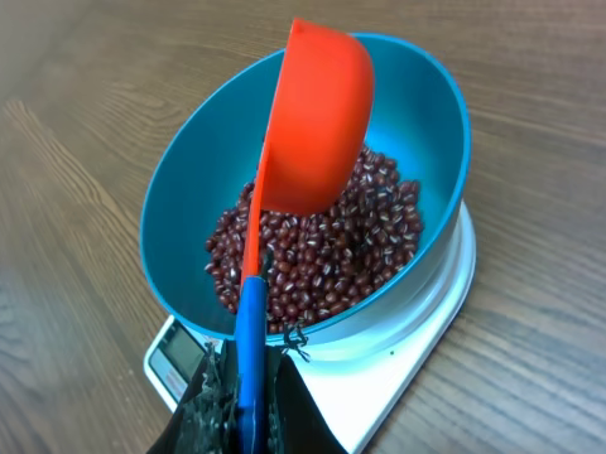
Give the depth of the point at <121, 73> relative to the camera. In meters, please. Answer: Roughly 0.560 meters.
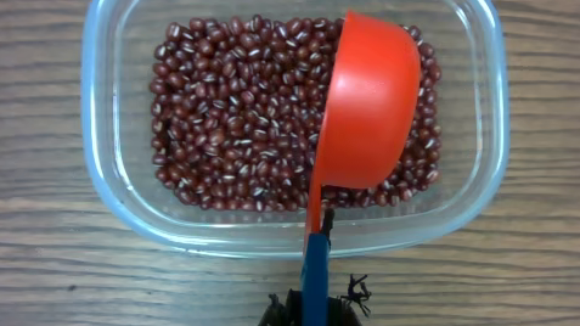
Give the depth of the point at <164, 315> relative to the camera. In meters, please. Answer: Roughly 0.209 meters.
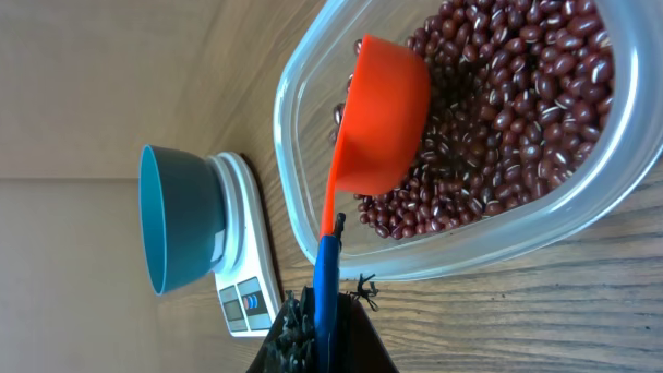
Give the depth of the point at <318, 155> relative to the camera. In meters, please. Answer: Roughly 0.300 meters.
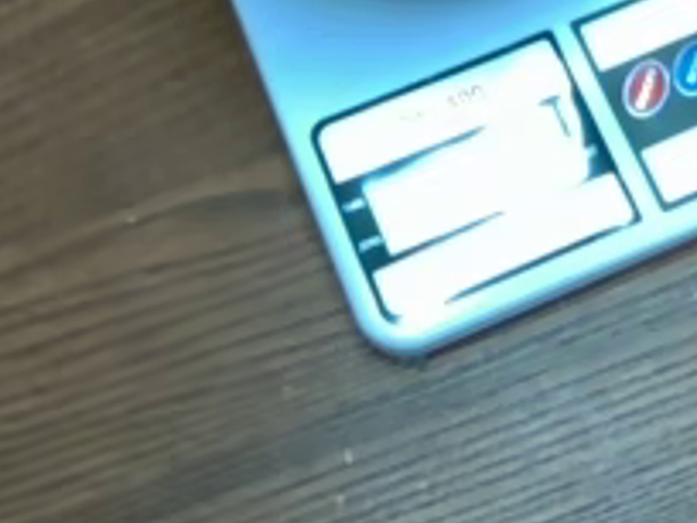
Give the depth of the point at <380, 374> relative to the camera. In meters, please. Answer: Roughly 0.284 meters.
